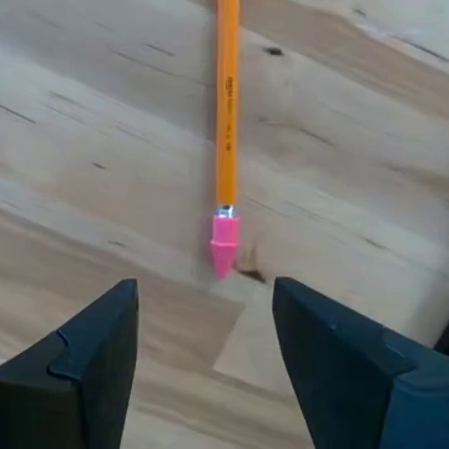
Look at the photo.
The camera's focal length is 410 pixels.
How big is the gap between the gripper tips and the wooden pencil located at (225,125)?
~7.6cm
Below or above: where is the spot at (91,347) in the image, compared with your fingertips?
below
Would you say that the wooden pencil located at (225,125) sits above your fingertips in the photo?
yes
